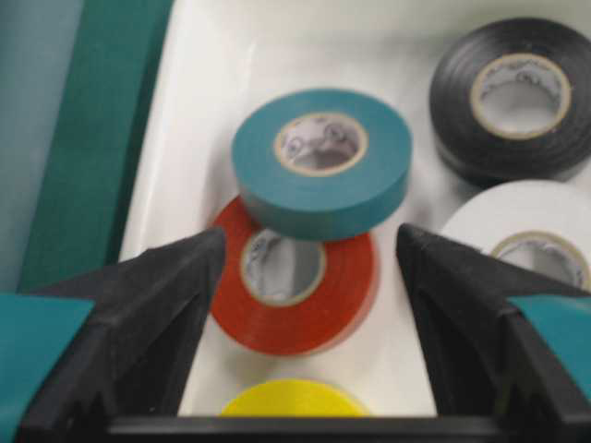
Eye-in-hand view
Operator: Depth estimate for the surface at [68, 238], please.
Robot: 28.4 centimeters
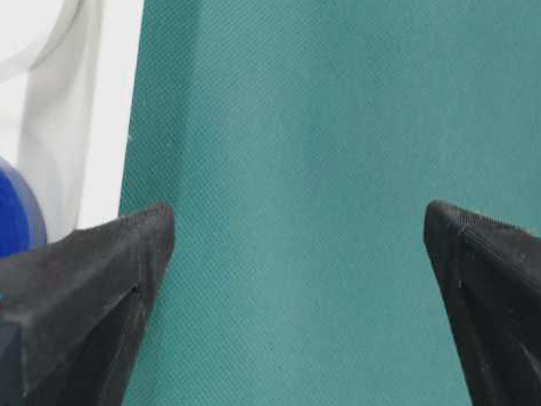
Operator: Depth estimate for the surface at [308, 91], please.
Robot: 24.5 centimeters
